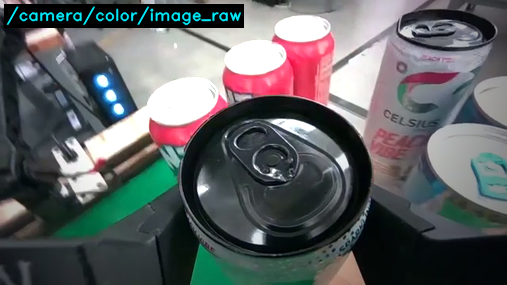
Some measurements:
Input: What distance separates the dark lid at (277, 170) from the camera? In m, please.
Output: 0.074 meters
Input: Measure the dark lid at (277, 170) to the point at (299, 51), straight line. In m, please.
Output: 0.194 meters
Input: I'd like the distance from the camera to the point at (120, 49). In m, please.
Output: 2.815 meters
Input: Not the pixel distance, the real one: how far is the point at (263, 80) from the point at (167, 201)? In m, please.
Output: 0.156 meters
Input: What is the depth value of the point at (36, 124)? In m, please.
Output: 1.764 meters
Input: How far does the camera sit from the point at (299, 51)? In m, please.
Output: 0.241 meters
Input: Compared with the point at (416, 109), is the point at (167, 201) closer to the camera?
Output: Yes
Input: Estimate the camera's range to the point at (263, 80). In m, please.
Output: 0.212 meters
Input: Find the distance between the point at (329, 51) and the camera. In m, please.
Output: 0.250 meters
